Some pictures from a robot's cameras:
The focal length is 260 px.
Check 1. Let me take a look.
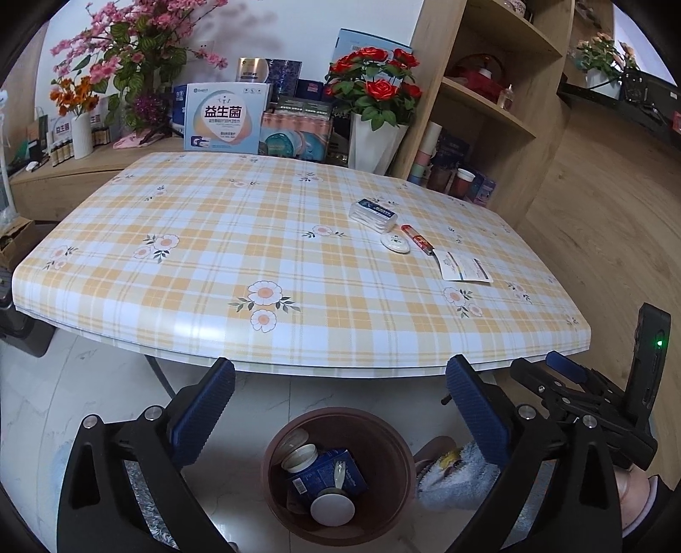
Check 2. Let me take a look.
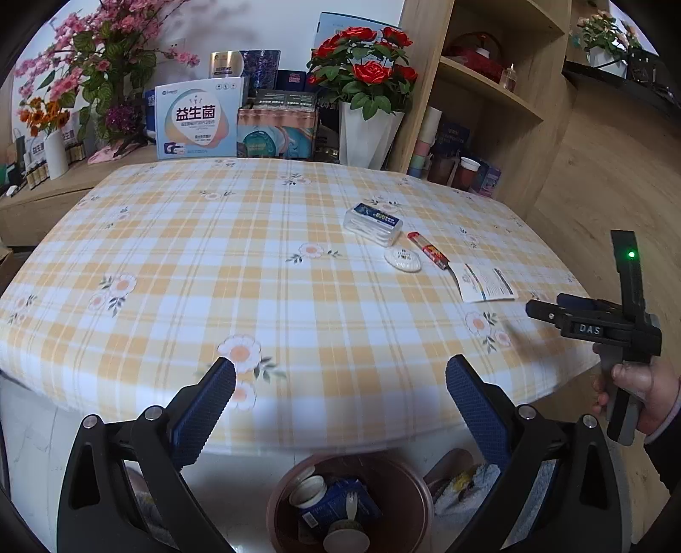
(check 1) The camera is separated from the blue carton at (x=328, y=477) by 18 in.
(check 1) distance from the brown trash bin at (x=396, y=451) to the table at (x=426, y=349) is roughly 10 in
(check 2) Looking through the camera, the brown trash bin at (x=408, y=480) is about 13 in away.
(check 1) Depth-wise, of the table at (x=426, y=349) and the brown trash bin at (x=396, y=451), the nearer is the table.
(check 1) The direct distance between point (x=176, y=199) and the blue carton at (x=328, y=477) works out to 25 in.
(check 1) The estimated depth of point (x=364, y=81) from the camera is 21 in.
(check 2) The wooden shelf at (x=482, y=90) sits 22 in from the camera.
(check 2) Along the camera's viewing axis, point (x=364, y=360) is 9 in out.
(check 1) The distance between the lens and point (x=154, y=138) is 28 in.
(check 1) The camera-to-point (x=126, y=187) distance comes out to 15 in.
